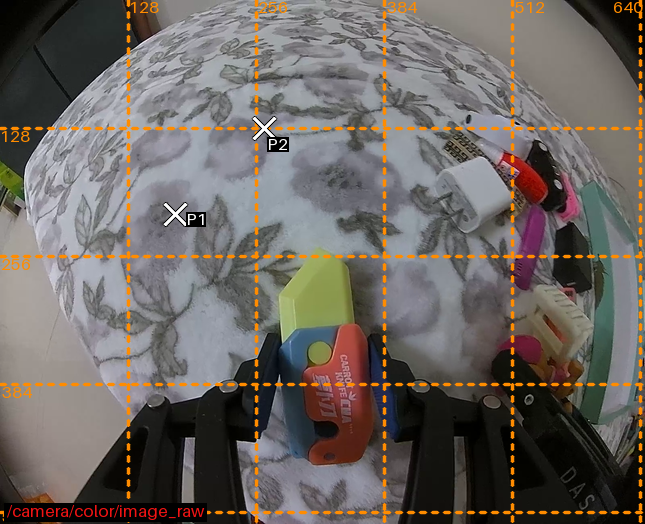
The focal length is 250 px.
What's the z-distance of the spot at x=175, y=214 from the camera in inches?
5.4 in
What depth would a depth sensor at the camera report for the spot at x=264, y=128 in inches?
6.0 in
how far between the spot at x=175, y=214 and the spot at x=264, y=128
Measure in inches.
3.4 in
